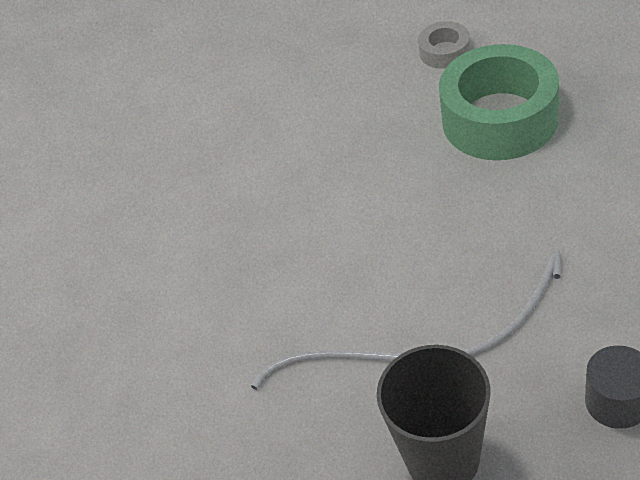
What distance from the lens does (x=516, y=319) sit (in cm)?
89.1

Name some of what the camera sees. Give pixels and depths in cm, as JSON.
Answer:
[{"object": "cylinder", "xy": [614, 387], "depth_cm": 79.6}]

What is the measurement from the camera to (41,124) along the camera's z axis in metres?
1.162

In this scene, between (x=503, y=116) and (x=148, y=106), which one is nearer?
(x=503, y=116)

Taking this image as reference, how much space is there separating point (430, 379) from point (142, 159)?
441mm

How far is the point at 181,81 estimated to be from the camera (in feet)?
3.847

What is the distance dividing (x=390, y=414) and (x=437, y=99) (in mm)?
416

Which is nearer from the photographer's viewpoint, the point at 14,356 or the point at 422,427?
the point at 422,427

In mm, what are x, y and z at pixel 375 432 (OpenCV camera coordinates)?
(44, 152, 849)

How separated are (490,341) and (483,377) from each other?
5.08 inches

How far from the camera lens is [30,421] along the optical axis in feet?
2.981

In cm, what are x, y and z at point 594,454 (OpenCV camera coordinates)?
(20.6, 16.1, 80.7)

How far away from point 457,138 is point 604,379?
0.312 metres

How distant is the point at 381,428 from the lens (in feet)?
2.791

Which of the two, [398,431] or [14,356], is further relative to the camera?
[14,356]

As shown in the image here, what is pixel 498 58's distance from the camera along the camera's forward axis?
104.7cm

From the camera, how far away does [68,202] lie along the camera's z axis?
1076mm

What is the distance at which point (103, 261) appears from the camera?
1.016m
